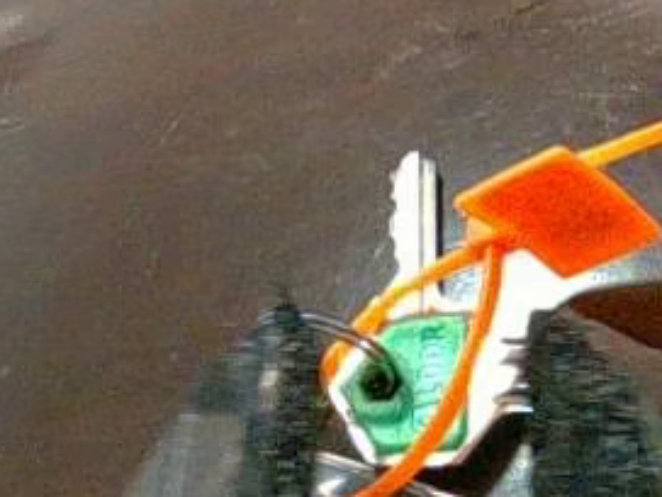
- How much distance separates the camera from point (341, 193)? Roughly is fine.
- 6 inches
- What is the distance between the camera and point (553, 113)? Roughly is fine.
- 6 inches
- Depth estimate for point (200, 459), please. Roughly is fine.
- 3 inches
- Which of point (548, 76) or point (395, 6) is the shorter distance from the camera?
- point (548, 76)
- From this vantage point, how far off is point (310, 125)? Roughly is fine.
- 7 inches
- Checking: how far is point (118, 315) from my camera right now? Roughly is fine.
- 6 inches
